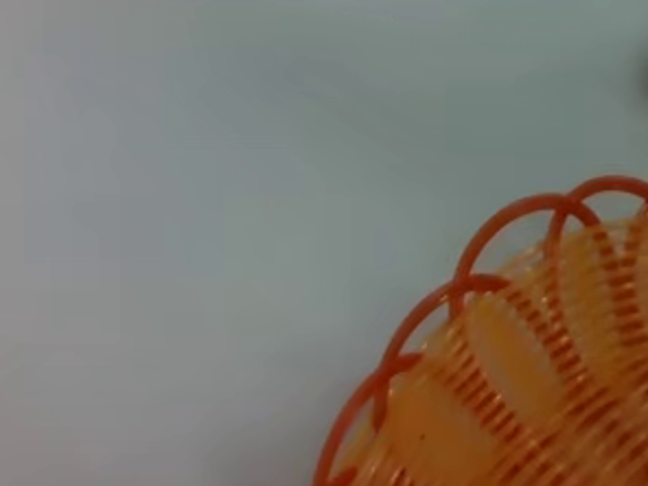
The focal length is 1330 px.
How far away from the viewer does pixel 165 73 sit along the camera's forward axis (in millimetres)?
409

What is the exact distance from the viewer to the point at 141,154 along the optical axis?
1.243ft

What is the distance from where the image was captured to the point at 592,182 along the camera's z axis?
309 mm

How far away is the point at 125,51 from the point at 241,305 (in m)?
0.113

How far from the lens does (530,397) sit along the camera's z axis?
0.303m

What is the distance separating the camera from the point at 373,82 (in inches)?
16.34

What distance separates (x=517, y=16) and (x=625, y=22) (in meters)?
0.039

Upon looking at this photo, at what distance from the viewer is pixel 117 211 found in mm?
361

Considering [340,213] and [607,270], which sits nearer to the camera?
[607,270]

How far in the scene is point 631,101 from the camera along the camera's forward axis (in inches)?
16.56

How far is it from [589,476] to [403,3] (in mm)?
207

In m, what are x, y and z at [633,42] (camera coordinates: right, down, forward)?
(0.106, -0.068, 0.447)

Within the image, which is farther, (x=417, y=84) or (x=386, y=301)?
(x=417, y=84)

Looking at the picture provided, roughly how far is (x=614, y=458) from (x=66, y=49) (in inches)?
8.33

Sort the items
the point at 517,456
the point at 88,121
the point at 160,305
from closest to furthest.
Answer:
the point at 517,456, the point at 160,305, the point at 88,121

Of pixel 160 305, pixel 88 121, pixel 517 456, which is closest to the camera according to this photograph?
pixel 517 456

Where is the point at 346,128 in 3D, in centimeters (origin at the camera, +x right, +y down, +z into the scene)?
(0.7, -3.4, 39.7)

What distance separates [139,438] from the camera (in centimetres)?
30.7

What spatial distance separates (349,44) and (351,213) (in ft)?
0.270

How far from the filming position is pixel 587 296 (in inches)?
12.30

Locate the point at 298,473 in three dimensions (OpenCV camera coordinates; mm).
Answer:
(-5, 52, 304)

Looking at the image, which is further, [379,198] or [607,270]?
[379,198]

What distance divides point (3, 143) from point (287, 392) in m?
0.117
